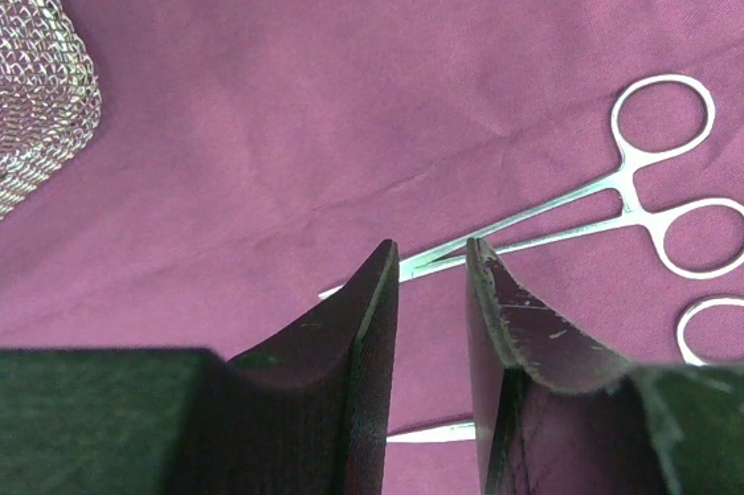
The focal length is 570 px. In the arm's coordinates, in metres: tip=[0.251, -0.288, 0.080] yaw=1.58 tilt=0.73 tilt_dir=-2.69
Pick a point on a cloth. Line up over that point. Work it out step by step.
Cloth: at (370, 45)
Where the gripper would land: (492, 197)
Offset right in the image ≈ -0.047 m
Offset up in the image ≈ 0.053 m
Image right, in the arm's axes = (cos(yaw), sin(yaw)) = (cos(1.58), sin(1.58)) = (-0.009, 1.000)
Image up, in the arm's axes = (-sin(yaw), cos(yaw)) = (-1.000, -0.009)
Move = offset right * image right + offset up * image up = -0.047 * (-0.009, 1.000) + 0.053 * (-1.000, -0.009) = (-0.053, -0.047) m
New position = tip + move = (0.251, -0.288) + (-0.053, -0.047) = (0.198, -0.335) m
Distance to move = sqrt((-0.053)^2 + (-0.047)^2) = 0.071 m
Lined up before the move (within 0.02 m)? 0.071 >= 0.02, so no
